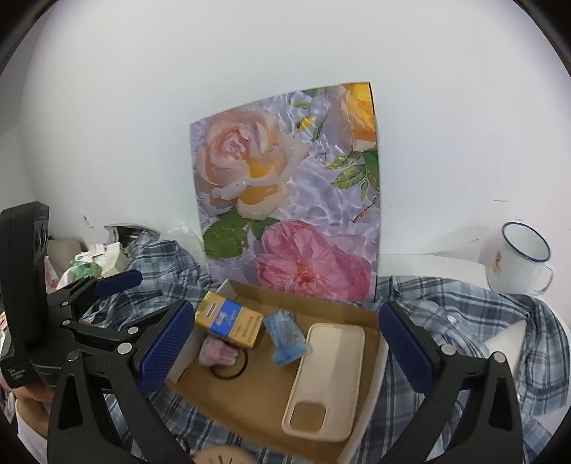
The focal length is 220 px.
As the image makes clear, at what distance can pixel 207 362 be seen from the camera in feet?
0.774

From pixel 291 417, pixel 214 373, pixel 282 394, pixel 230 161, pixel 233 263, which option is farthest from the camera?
pixel 233 263

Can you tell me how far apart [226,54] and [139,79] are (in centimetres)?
23.8

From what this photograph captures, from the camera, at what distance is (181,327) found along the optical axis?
9.3 cm

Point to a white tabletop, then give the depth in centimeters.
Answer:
(446, 266), 31.1 centimeters

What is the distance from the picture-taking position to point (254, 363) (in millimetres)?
244

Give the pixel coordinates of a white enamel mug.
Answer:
[518,257]

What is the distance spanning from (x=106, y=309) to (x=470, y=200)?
717 mm

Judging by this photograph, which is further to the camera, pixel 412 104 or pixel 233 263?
pixel 233 263

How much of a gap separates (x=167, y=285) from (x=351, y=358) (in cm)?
30.8

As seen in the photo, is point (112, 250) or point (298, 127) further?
point (112, 250)

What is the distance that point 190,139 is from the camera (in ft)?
1.083

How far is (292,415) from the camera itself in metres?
0.179

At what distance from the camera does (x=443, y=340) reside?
0.563 feet

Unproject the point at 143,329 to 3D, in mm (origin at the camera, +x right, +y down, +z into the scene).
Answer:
(-80, 52, 97)

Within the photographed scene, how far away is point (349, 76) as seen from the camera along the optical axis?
24.0 centimetres

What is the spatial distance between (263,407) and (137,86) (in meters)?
0.623

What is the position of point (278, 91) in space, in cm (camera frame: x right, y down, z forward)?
(-1.0, -22.2, 27.9)

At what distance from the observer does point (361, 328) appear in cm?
24.5
